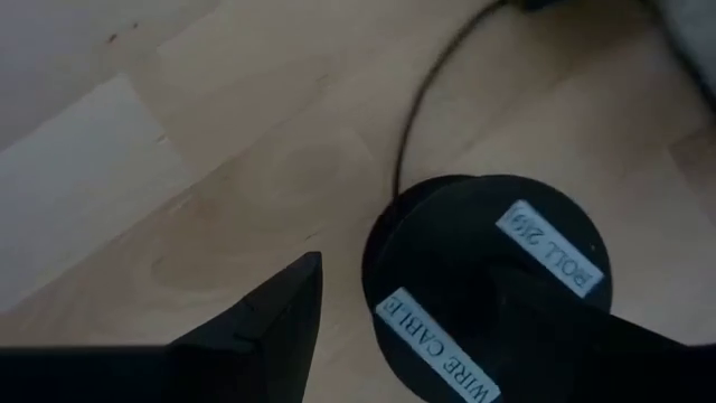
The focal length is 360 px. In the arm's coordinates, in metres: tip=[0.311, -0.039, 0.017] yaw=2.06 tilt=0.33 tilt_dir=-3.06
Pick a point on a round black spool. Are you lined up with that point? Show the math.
Round black spool: at (436, 246)
Spot straight below the gripper: (393, 268)
Offset right in the image ~ 0.007 m
Offset up in the image ~ 0.009 m
Image right, in the arm's axes = (cos(yaw), sin(yaw)) = (cos(2.06), sin(2.06)) = (-0.470, 0.883)
Image up, in the arm's axes = (-sin(yaw), cos(yaw)) = (-0.883, -0.470)
Move = offset right * image right + offset up * image up = 0.007 * (-0.470, 0.883) + 0.009 * (-0.883, -0.470) = (-0.011, 0.002) m
Goal = tip + move = (0.311, -0.039) + (-0.011, 0.002) = (0.300, -0.037) m
Length of the move = sqrt((-0.011)**2 + 0.002**2) = 0.011 m
Lined up (within 0.02 m)? 0.011 < 0.02, so yes
